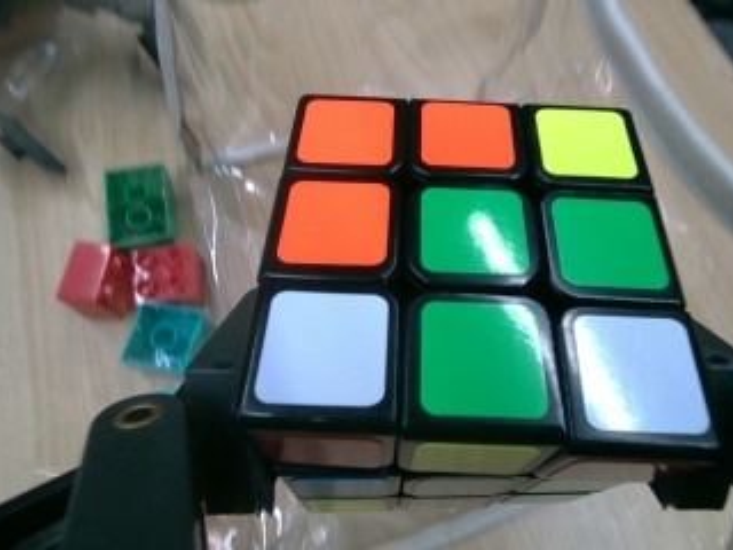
The distance from the camera to the spot at pixel (154, 58) is 323 mm.
Measured from the camera, the spot at pixel (134, 74) sits behind the spot at pixel (35, 328) by 66 mm.
The picture puts the spot at pixel (154, 44) at a depth of 314 mm.
The range from the camera to the spot at pixel (388, 90) is 344 mm.
The spot at pixel (388, 90) and the spot at pixel (154, 58) are 150 mm apart.
The spot at pixel (539, 516) lies at roughly 249 mm from the camera.
